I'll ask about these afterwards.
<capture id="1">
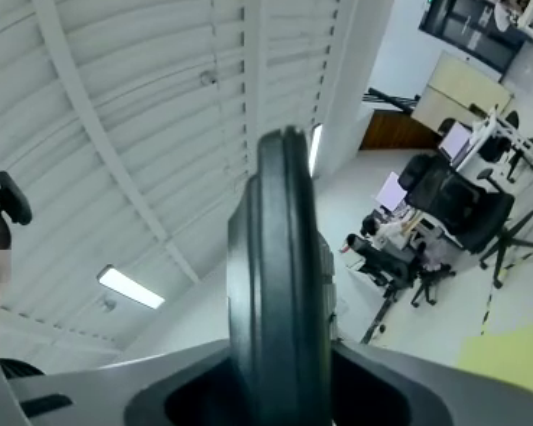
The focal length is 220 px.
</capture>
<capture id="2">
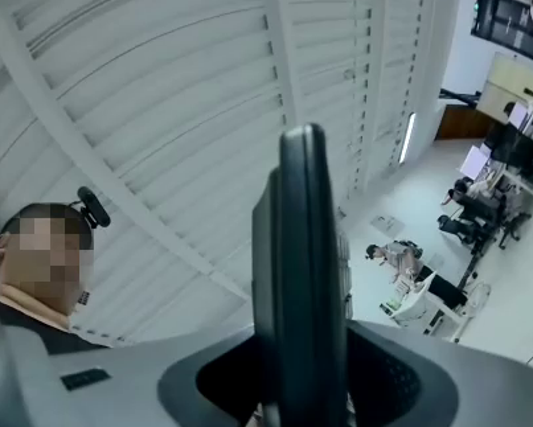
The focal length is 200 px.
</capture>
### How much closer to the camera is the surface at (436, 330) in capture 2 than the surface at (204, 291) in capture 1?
1.36 m

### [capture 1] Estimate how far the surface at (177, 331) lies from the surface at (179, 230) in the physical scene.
1.69 m

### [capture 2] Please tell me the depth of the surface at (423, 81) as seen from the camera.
2.98 m

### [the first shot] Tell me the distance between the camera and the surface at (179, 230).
2.80 m

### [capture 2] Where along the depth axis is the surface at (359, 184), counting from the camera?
4.03 m

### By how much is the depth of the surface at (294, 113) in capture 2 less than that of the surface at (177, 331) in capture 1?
1.16 m

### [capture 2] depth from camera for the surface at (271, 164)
2.40 m

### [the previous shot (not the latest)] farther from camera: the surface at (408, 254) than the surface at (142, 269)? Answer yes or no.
no

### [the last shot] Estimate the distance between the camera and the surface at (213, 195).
2.18 m

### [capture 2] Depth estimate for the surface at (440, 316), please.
2.25 m

